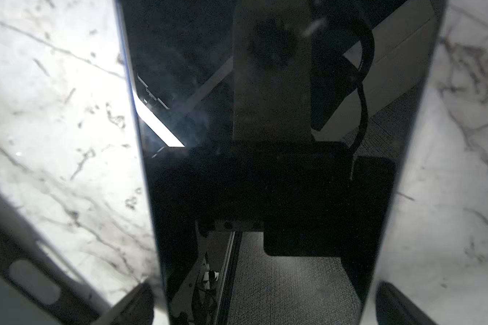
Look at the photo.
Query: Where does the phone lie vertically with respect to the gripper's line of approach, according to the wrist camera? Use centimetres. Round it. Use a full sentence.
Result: To bring the jaws onto the phone vertically in the wrist view, the gripper should travel 5 cm up.
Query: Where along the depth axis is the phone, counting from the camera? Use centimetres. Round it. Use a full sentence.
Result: The phone appears at a camera distance of 7 cm.
